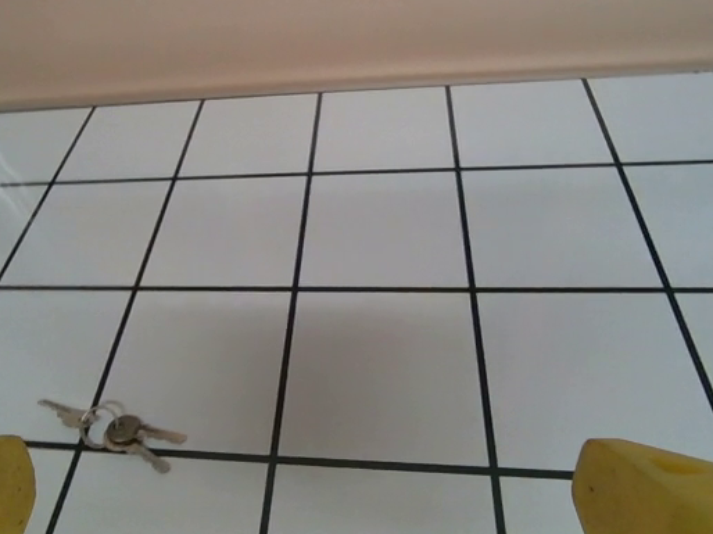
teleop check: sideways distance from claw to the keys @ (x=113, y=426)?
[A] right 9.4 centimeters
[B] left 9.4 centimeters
B
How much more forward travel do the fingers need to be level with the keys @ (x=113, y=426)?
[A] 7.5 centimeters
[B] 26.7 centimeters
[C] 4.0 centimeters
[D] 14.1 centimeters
D
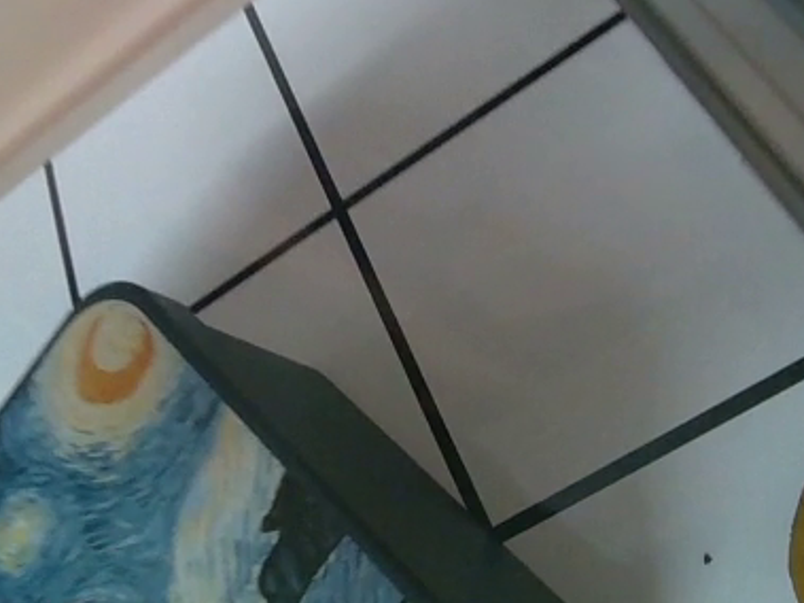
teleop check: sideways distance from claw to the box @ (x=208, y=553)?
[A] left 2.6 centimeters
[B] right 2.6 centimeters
A
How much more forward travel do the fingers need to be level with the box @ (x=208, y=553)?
3.1 centimeters
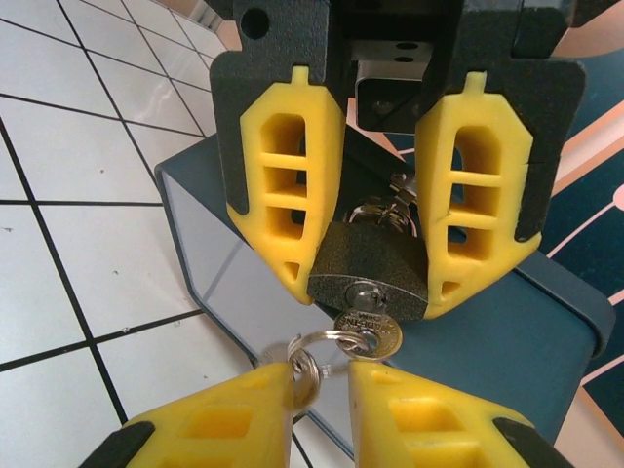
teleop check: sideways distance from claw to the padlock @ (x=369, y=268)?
right 1.3 centimeters
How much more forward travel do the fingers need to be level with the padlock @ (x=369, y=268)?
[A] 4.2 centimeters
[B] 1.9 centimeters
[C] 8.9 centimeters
B
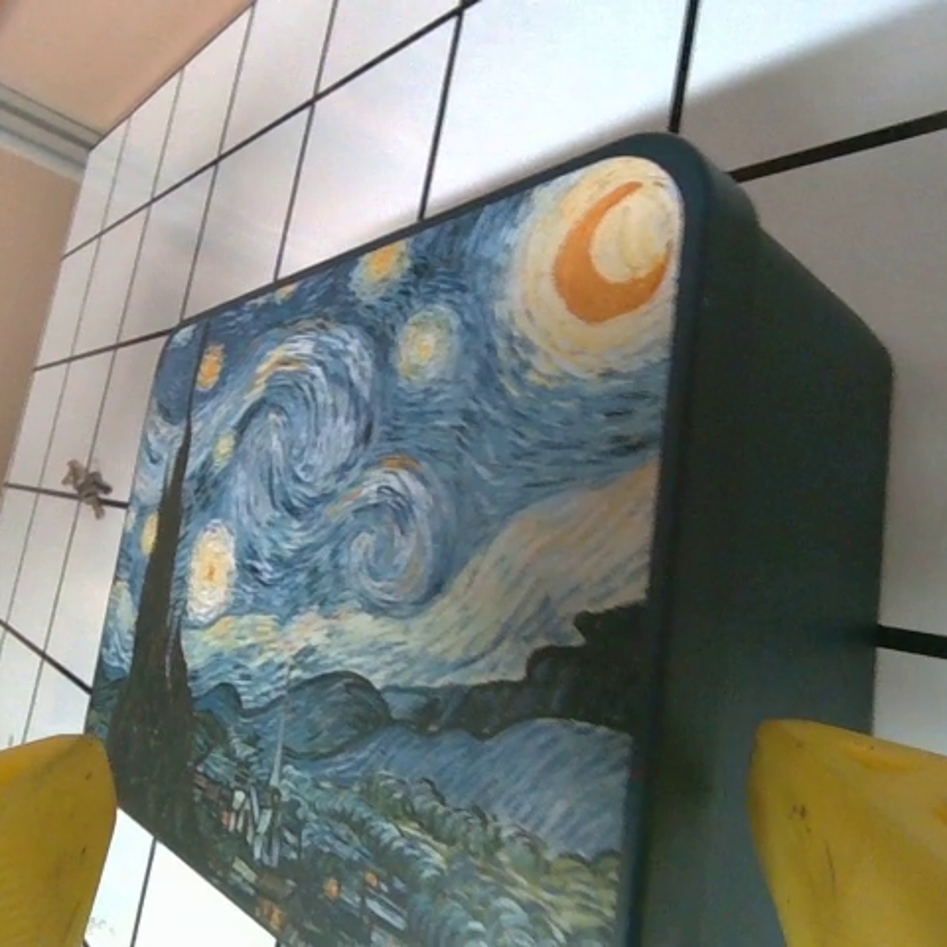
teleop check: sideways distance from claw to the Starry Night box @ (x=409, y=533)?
left 0.2 centimeters
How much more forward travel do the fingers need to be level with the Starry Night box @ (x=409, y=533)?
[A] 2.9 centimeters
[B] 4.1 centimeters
B
